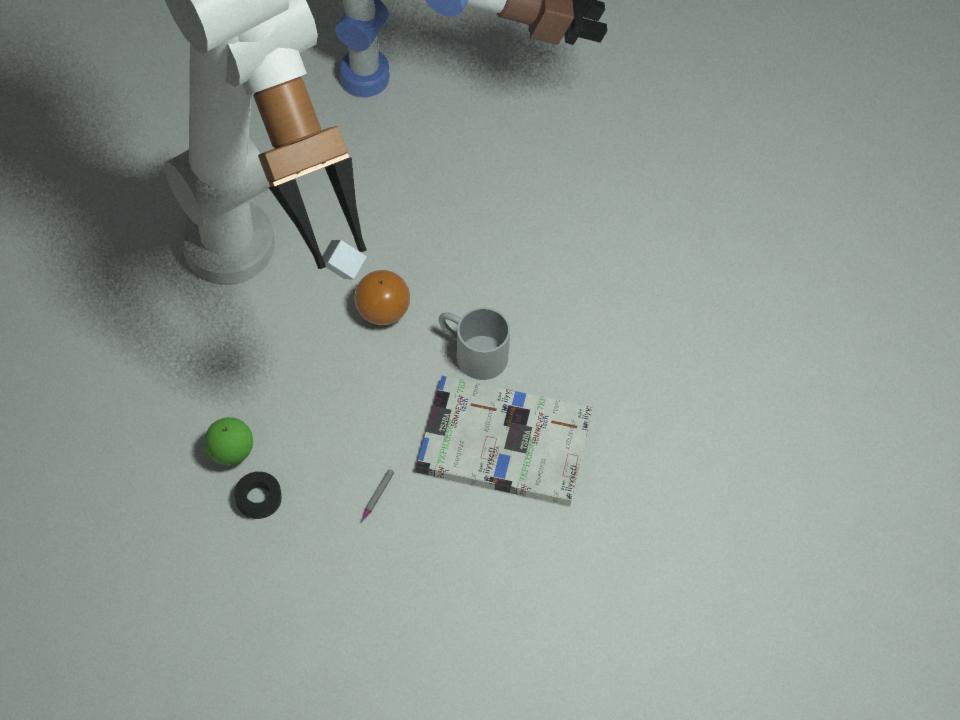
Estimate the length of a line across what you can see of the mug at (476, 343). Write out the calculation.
True span ≈ 9.9 cm
Edges: (472, 309), (482, 379)
Apparent span = √((482 − 472)² + (379 − 309)²) = 71 px
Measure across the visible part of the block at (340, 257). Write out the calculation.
True span ≈ 4.7 cm
Edges: (326, 249), (359, 269)
Apparent span = √((359 − 326)² + (269 − 249)²) = 39 px
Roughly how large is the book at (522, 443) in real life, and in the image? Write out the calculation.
True span ≈ 21.3 cm
Edges: (428, 423), (581, 456)
Apparent span = √((581 − 428)² + (456 − 423)²) = 157 px
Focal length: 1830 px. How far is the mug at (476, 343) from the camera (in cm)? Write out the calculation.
Distance from the camera = focal length × true span ÷ apparent span = 1830 × 9.9 ÷ 71 = 255.2 cm
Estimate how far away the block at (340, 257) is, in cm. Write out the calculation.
Distance from the camera = focal length × true span ÷ apparent span = 1830 × 4.7 ÷ 39 = 220.5 cm
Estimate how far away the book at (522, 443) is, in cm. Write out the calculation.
Distance from the camera = focal length × true span ÷ apparent span = 1830 × 21.3 ÷ 157 = 248.3 cm
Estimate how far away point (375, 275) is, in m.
2.56
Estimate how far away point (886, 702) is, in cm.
233.0
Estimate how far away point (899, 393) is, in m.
2.56
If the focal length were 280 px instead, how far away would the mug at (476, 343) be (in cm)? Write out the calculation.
Distance from the camera = focal length × true span ÷ apparent span = 280 × 9.9 ÷ 71 = 39.0 cm
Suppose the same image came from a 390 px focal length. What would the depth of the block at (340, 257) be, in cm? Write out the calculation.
Distance from the camera = focal length × true span ÷ apparent span = 390 × 4.7 ÷ 39 = 47.0 cm
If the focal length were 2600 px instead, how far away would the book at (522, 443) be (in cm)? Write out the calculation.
Distance from the camera = focal length × true span ÷ apparent span = 2600 × 21.3 ÷ 157 = 352.7 cm
